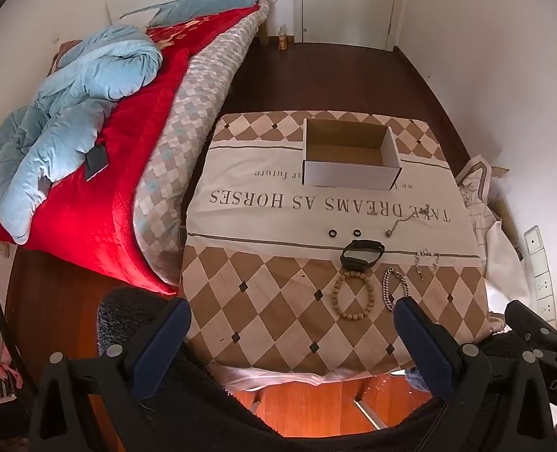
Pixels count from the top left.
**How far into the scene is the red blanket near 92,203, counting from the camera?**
~0.426 m.

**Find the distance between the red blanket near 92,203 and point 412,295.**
~0.666 m.

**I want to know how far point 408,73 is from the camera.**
~1.500 m.

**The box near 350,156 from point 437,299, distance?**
~0.340 m.

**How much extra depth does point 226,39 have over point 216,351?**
~0.519 m.

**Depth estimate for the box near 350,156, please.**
~0.495 m.

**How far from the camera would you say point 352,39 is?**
~1.703 m.

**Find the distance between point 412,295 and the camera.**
~0.354 m.

